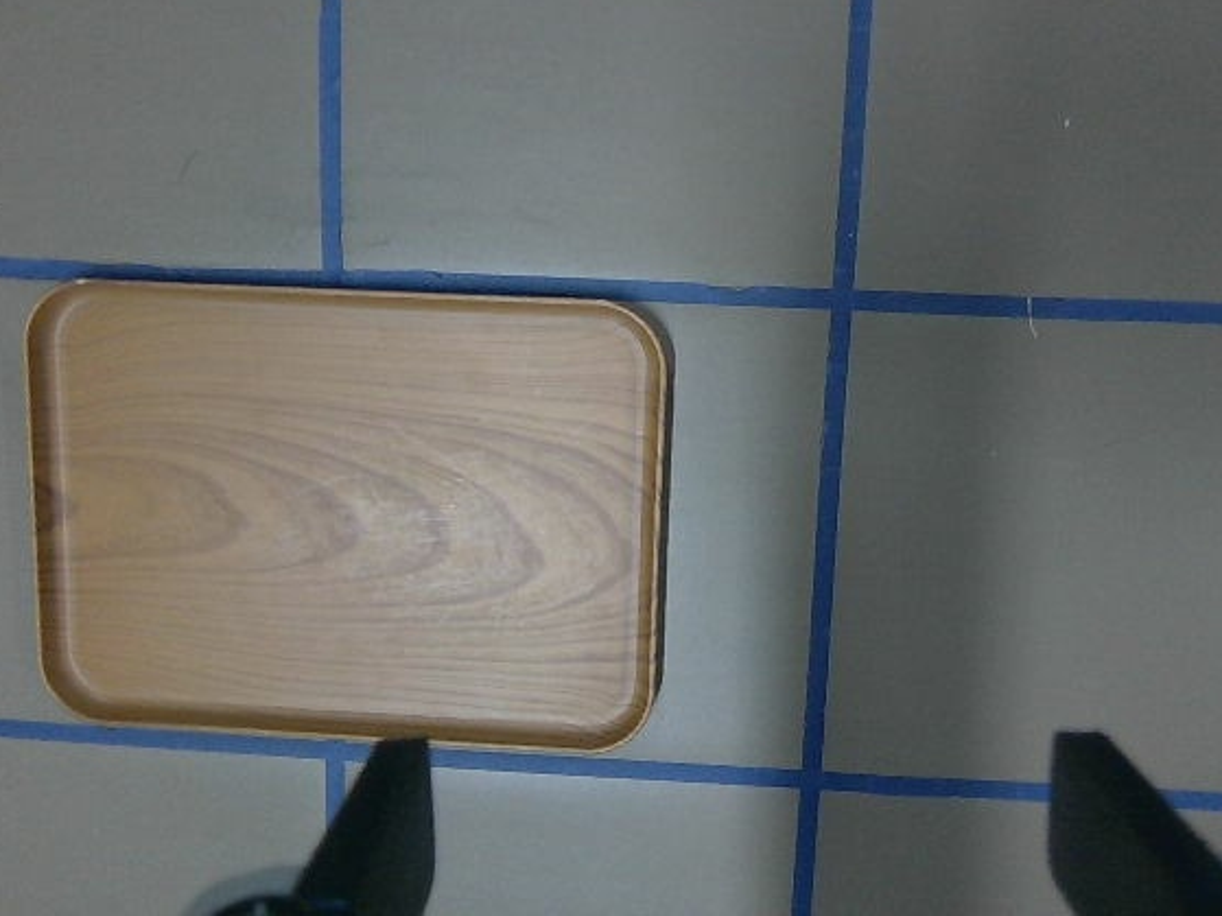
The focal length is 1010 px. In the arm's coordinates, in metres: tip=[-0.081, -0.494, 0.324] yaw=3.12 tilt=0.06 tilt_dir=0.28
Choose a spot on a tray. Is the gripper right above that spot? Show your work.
Tray: at (346, 512)
Spot straight below the gripper: (719, 429)
Offset right in the image ~ -0.184 m
Offset up in the image ~ -0.042 m
Image right, in the arm's axes = (cos(yaw), sin(yaw)) = (cos(3.12), sin(3.12)) = (-1.000, 0.022)
Image up, in the arm's axes = (-sin(yaw), cos(yaw)) = (-0.022, -1.000)
Move = offset right * image right + offset up * image up = -0.184 * (-1.000, 0.022) + (-0.042) * (-0.022, -1.000) = (0.185, 0.038) m
Goal = tip + move = (-0.081, -0.494) + (0.185, 0.038) = (0.104, -0.456) m
Distance to move = sqrt(0.185**2 + 0.038**2) = 0.189 m
Lined up (within 0.02 m)? 0.189 >= 0.02, so no
